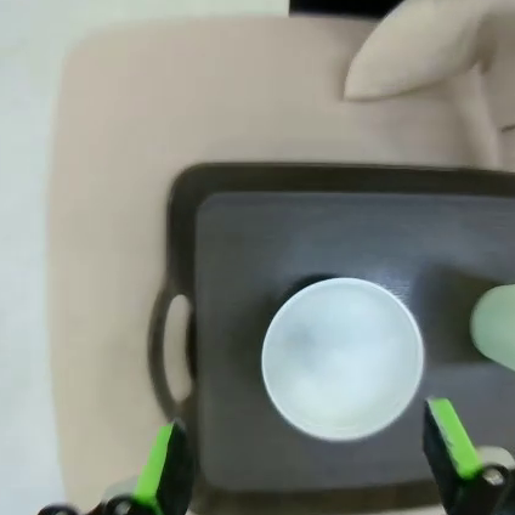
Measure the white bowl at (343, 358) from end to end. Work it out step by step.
Physical size ≈ 12.7 cm
Edges: (343, 278), (343, 440)
Apparent size = 440 − 278 = 162 px
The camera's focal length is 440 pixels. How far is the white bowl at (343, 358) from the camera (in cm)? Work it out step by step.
Depth = focal length × physical size / apparent size = 440 × 12.7 / 162 = 34.5 cm
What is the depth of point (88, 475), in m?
0.334
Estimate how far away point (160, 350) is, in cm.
34.6
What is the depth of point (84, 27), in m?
1.144
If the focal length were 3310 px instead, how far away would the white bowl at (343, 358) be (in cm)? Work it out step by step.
Depth = focal length × physical size / apparent size = 3310 × 12.7 / 162 = 259.5 cm
